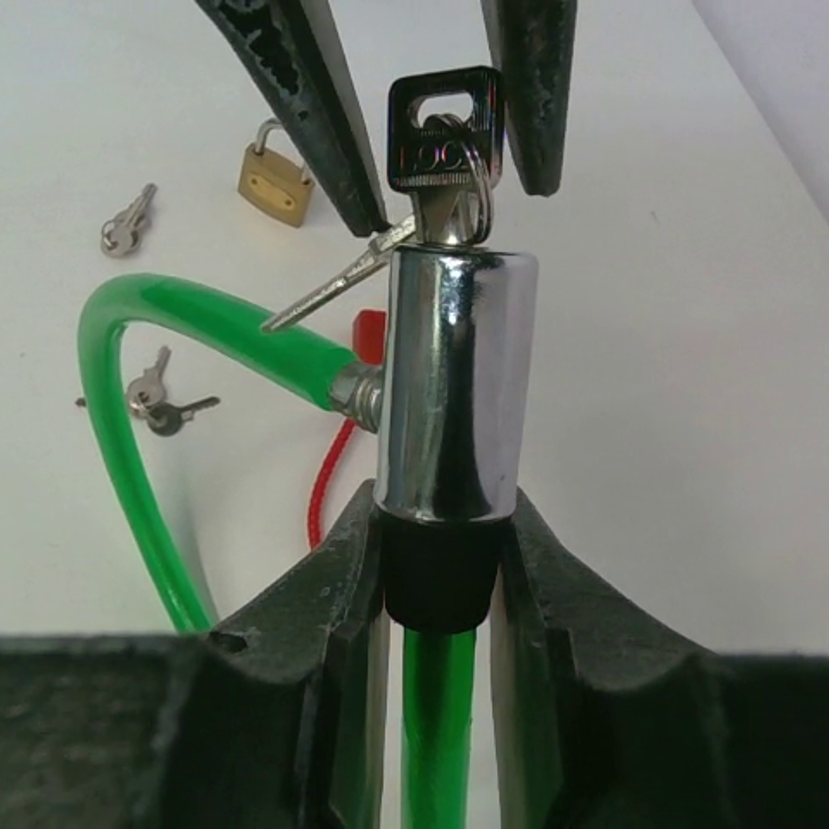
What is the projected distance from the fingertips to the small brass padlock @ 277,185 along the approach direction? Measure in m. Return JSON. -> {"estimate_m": 0.24}
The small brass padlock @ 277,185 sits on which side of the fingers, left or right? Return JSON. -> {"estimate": "left"}
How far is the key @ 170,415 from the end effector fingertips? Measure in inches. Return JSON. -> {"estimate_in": 8}
